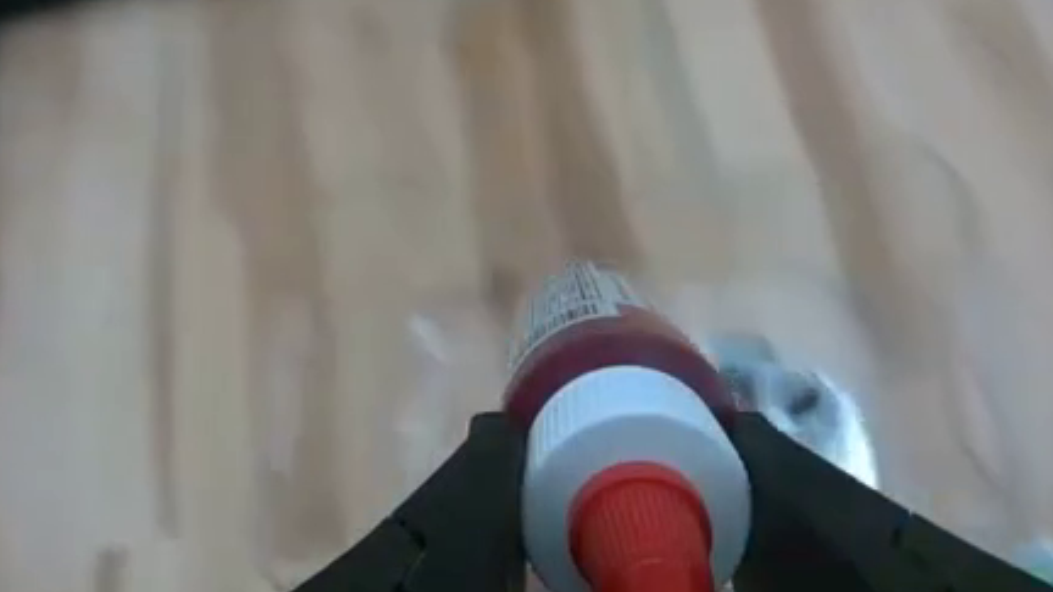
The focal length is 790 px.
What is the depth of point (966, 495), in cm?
33.8
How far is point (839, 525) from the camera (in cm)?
7.2
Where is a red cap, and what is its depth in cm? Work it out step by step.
Pixel: (637, 512)
Opposite edges: (589, 580), (710, 574)
Apparent size = √((710 − 589)² + (580 − 574)²) = 121 px
Physical size ≈ 1.2 cm
Distance = focal length × physical size ÷ apparent size = 790 × 1.2 ÷ 121 = 7.8 cm
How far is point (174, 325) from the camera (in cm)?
43.5
